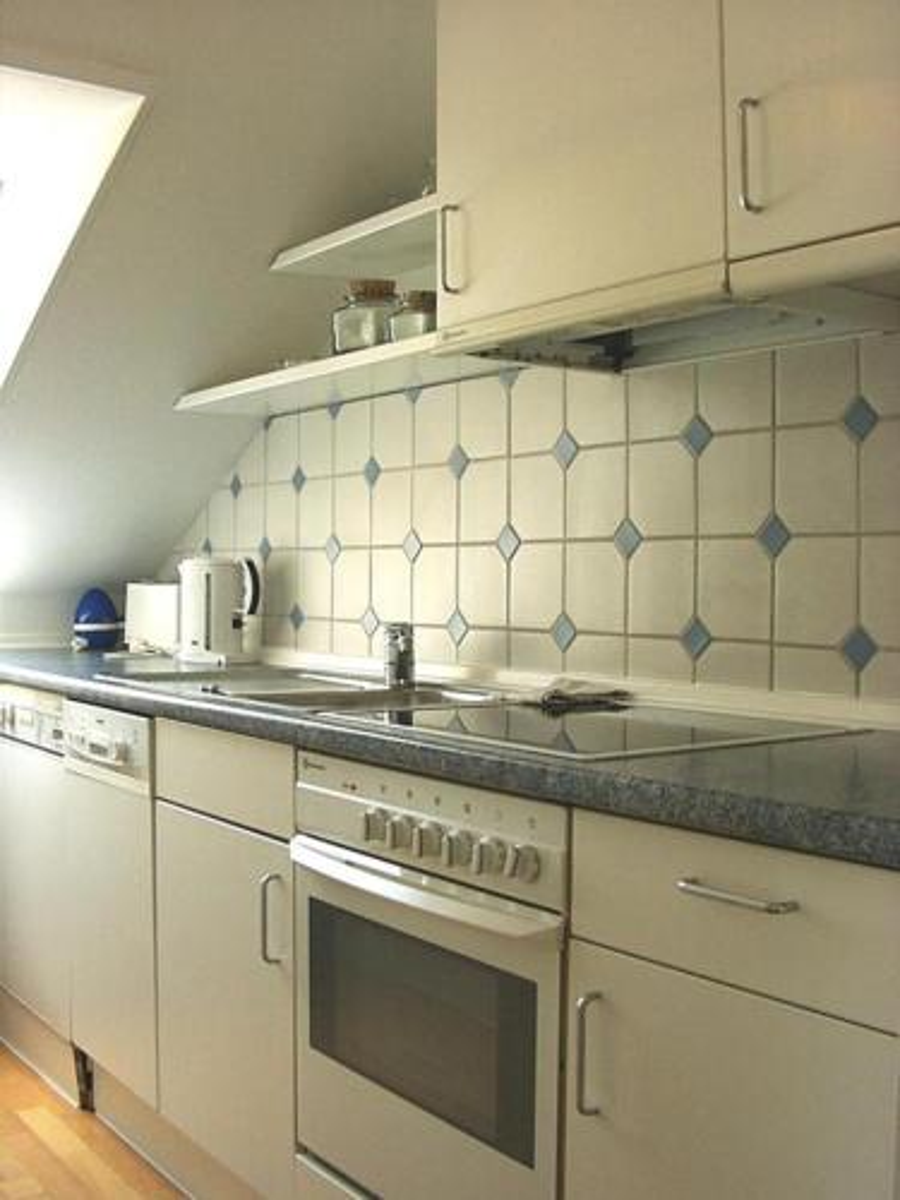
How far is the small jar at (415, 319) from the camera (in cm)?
252.5
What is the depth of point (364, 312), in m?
2.70
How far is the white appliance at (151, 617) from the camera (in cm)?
356.2
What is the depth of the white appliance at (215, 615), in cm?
325.6
